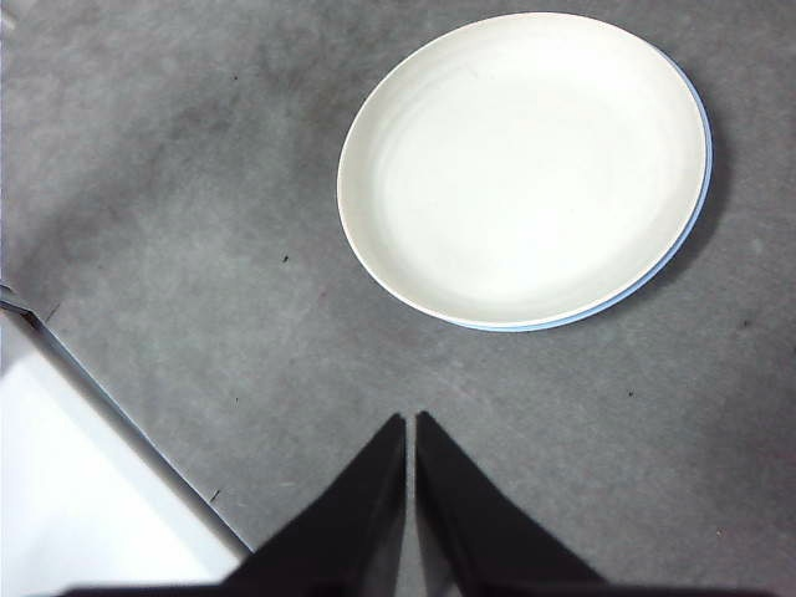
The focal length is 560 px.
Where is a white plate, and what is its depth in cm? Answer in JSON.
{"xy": [522, 168], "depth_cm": 34.3}
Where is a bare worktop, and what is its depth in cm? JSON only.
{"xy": [174, 224], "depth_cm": 43.3}
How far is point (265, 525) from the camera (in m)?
0.328
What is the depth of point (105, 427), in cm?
39.3
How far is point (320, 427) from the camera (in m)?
0.337
